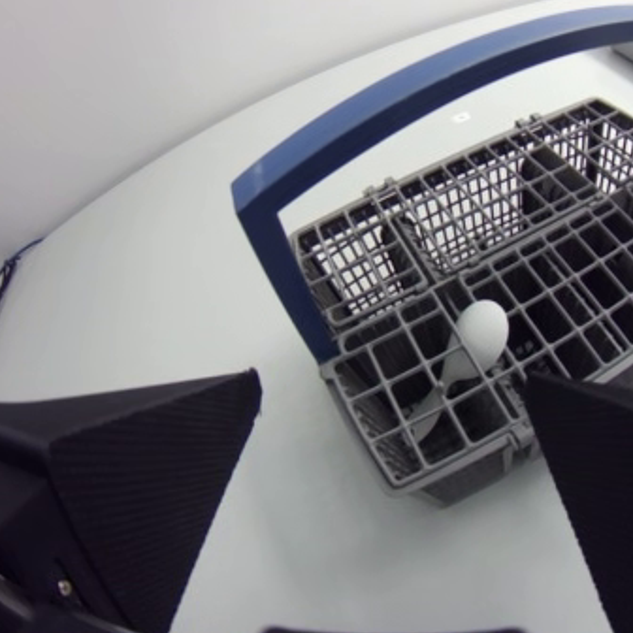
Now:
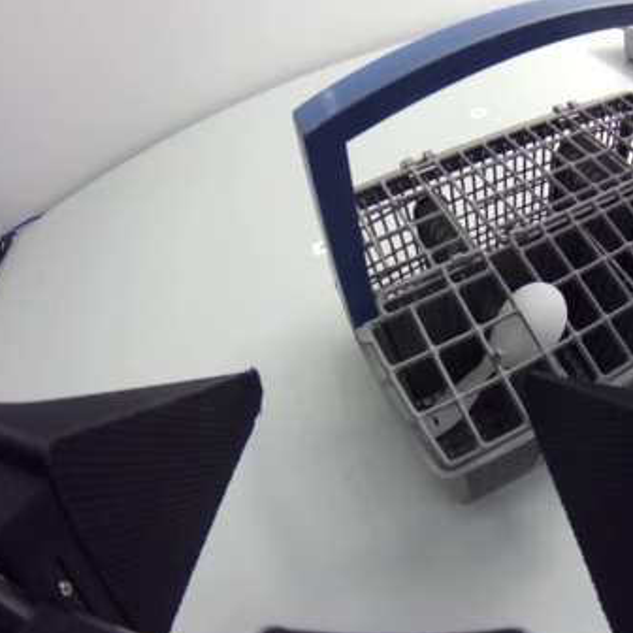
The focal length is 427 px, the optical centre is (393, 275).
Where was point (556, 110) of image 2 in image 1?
[518, 124]
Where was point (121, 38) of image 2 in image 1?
[107, 62]
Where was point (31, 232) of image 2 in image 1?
[33, 257]
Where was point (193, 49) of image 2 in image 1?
[178, 68]
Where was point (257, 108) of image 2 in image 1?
[244, 122]
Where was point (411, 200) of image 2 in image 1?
[375, 227]
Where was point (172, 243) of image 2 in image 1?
[168, 263]
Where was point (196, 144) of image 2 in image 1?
[187, 161]
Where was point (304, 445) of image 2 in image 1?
[297, 455]
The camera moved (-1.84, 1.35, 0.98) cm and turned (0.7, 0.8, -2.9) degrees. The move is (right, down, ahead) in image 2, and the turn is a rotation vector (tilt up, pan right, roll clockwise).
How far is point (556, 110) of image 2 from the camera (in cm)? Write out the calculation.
Match in image 1: (518, 124)
Lens distortion: too large to triangulate
Estimated depth ≈ 23.1 cm
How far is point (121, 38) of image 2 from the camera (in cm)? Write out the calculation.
Match in image 1: (107, 62)
Lens distortion: too large to triangulate
Estimated depth ≈ 44.9 cm
